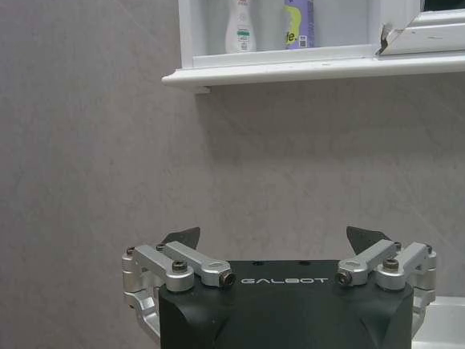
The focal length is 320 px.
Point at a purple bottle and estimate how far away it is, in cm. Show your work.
Position in the image: (300, 36)
Endpoints: (285, 11), (313, 10)
Apparent size = √((313 - 285)² + (11 - 10)²) = 28 px
True size ≈ 4.1 cm
Depth = focal length × true size / apparent size = 320 × 4.1 / 28 = 46.9 cm
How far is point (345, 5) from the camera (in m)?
0.511
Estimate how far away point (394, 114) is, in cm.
51.5
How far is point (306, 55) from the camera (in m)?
0.436
